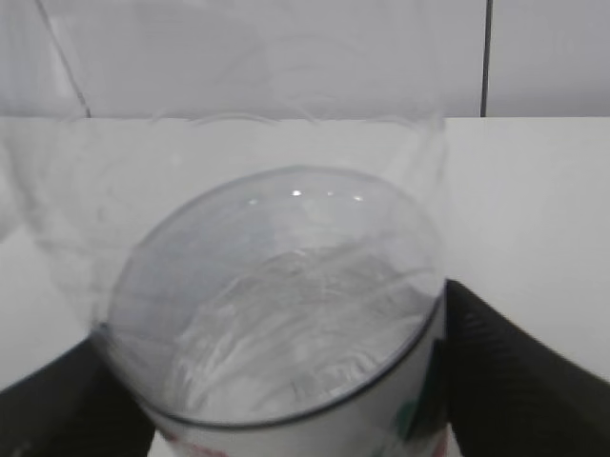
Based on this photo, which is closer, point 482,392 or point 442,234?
point 482,392

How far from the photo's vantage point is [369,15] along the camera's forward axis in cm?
36.8

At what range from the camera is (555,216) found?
26.3 cm

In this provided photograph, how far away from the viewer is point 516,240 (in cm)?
25.3

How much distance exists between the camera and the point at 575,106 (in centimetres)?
36.1

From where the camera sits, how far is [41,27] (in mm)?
483

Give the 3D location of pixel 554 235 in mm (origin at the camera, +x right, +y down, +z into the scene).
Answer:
(132, 13, 251)

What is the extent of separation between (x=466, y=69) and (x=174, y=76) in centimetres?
27.5

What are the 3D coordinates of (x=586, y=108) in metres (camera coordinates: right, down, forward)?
(0.213, -0.079, 0.360)

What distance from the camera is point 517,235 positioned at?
0.839ft

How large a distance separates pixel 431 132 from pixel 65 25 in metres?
0.376

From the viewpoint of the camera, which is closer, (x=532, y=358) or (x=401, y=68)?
(x=532, y=358)

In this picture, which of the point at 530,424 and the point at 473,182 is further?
the point at 473,182

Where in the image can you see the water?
(275, 313)

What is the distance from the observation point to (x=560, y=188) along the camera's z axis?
0.281 m

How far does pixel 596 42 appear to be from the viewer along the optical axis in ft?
1.086

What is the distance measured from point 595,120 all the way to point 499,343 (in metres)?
0.312

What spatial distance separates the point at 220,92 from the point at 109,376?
0.406 m
